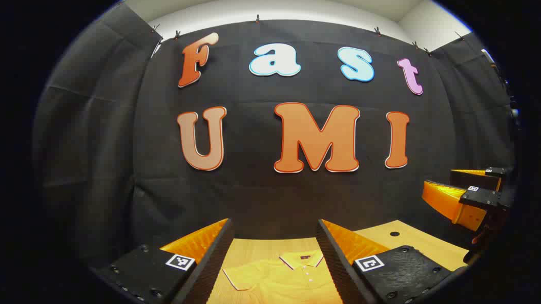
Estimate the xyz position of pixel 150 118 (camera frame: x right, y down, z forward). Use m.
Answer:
(-0.630, -0.198, 0.671)

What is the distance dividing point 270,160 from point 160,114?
614 mm

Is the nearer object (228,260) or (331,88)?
(228,260)

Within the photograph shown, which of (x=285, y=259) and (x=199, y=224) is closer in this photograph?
(x=285, y=259)

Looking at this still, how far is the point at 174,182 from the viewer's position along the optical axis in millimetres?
678

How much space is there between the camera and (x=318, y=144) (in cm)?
64.3

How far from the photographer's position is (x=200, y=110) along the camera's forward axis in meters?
0.668

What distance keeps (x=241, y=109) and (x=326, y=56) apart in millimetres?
514

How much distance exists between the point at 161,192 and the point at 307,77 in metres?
0.935

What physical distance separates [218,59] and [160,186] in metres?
0.774

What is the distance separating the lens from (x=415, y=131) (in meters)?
0.611

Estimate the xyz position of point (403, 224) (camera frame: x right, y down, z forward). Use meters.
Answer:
(0.752, 0.471, 0.608)

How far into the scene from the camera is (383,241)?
51.5 centimetres

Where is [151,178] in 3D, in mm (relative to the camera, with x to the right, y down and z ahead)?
(-608, 151, 663)

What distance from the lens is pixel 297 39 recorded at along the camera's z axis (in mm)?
645

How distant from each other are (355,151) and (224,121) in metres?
0.580

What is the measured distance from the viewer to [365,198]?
646 mm

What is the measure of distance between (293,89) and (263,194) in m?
0.528

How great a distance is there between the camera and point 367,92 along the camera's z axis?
61.5 centimetres

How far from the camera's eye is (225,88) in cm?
66.4
